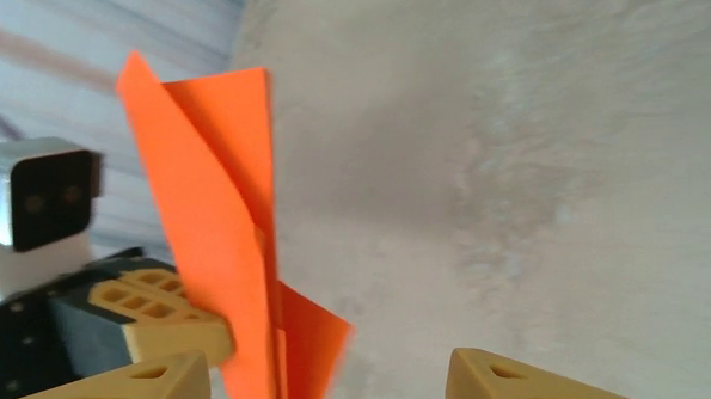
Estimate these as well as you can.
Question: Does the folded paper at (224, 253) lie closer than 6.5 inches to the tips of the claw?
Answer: yes

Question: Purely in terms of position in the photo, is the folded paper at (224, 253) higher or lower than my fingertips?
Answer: higher

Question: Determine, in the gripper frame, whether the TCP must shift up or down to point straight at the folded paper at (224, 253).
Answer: down

